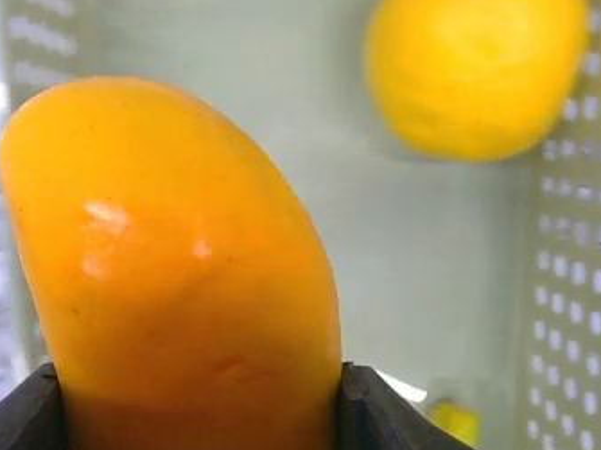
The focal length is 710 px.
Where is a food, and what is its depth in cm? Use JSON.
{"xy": [178, 273], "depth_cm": 10.9}
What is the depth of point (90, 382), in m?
0.12
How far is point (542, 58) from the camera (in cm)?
22.3
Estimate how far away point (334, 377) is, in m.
0.13
